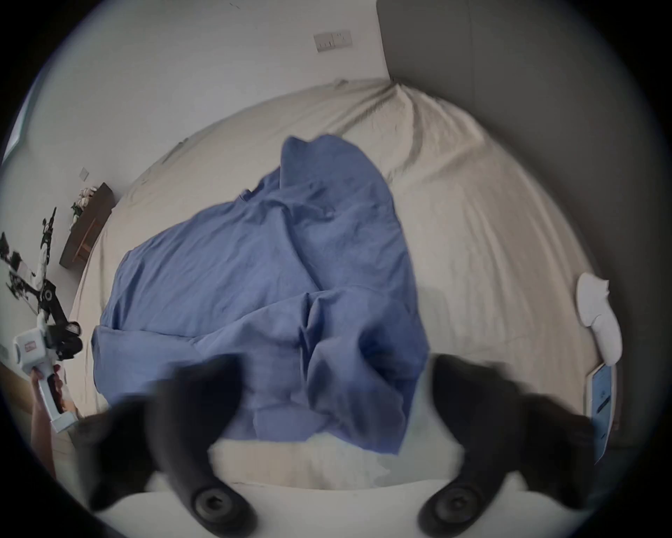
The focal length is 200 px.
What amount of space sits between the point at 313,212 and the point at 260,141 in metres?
0.38

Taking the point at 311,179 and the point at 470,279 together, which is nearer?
the point at 470,279

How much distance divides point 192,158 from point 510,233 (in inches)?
37.10

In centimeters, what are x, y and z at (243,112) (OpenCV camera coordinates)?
(-48.3, -81.3, 75.1)

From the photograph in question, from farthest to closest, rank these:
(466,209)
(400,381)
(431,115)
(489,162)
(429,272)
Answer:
(431,115)
(489,162)
(466,209)
(429,272)
(400,381)

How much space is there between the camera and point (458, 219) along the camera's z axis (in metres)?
0.20

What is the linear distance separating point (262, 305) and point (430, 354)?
16.8cm

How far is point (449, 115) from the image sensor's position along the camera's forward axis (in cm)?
35.8

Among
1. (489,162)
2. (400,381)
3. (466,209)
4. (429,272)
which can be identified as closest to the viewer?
(400,381)

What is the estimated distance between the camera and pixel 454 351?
144mm

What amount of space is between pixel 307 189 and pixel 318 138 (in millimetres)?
173

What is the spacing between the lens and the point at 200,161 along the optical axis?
0.50m

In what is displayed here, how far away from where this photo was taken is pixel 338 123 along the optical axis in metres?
0.39

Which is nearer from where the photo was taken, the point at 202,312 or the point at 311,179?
the point at 202,312

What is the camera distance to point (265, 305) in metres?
0.20

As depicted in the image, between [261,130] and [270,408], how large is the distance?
67.3 cm

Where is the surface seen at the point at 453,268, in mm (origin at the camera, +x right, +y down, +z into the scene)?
(118, -1, 179)

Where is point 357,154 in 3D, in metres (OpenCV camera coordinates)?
(0.035, -0.188, 0.291)

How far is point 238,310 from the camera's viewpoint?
0.660 feet

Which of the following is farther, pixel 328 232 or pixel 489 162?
pixel 489 162

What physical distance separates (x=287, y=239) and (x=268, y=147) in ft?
1.08

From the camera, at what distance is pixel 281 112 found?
0.55 m

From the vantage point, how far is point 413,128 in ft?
1.08
